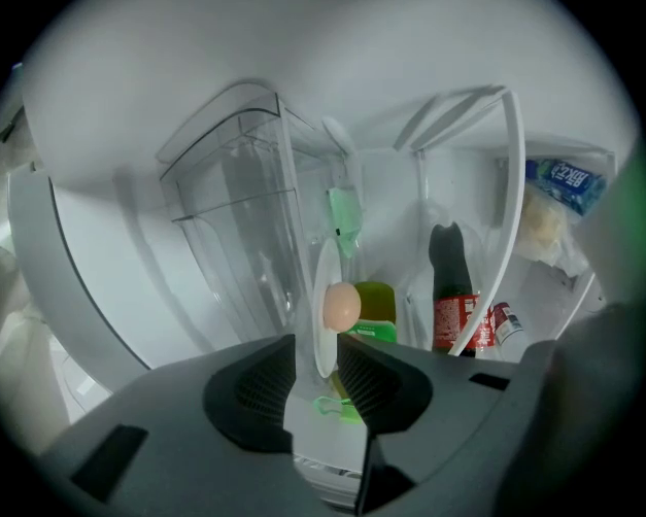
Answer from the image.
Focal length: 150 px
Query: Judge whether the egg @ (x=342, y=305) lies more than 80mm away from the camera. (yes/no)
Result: yes
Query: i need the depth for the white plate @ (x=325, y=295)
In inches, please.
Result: Maybe 6.4in.
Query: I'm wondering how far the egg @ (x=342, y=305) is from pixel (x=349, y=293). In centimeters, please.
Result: Somewhere around 1.7cm.
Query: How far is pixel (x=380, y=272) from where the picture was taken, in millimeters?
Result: 437mm or so.
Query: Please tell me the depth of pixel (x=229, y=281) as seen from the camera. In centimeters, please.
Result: 16.7cm, roughly.
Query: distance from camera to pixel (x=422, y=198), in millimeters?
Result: It's about 319mm away.
